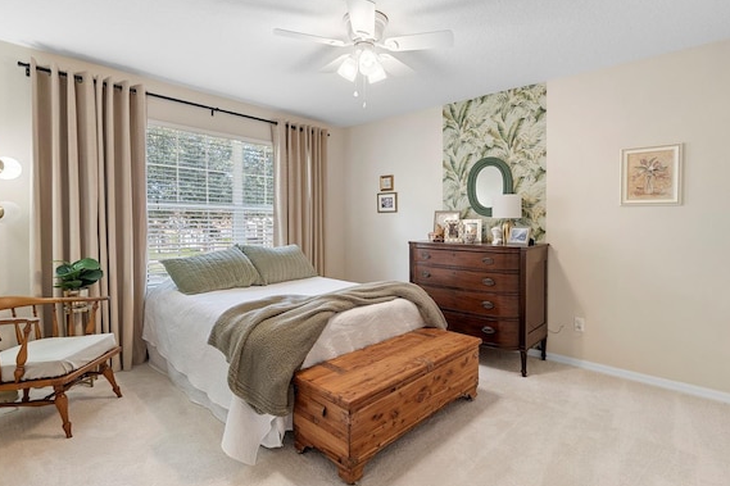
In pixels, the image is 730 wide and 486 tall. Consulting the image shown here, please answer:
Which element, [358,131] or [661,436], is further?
[358,131]

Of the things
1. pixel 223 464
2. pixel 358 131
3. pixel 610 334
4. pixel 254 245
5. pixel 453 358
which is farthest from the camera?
pixel 358 131

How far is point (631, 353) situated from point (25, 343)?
13.7 feet

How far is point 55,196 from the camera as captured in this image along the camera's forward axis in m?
2.88

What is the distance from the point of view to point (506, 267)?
311 centimetres

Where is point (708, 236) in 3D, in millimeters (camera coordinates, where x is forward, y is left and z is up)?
(2652, -2461, 46)

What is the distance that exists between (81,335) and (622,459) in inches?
146

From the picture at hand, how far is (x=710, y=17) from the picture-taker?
226 cm

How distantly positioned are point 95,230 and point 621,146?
14.0 ft

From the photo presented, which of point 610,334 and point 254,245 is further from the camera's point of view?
point 254,245

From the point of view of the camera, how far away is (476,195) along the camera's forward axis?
3872 millimetres

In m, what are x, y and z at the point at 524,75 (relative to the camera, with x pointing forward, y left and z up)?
(3.24, -1.37, 1.45)

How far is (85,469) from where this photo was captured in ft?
6.41

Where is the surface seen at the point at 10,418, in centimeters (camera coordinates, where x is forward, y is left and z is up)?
(243, 223, -111)

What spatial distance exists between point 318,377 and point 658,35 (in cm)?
309

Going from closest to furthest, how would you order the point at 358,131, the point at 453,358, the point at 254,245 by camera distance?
the point at 453,358, the point at 254,245, the point at 358,131

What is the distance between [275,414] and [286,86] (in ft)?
9.39

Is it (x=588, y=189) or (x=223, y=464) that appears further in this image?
(x=588, y=189)

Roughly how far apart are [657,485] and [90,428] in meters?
3.12

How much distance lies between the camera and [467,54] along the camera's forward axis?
2824mm

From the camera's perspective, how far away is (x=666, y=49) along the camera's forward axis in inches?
107

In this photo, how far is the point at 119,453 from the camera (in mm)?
2090

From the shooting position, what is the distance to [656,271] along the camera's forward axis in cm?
288
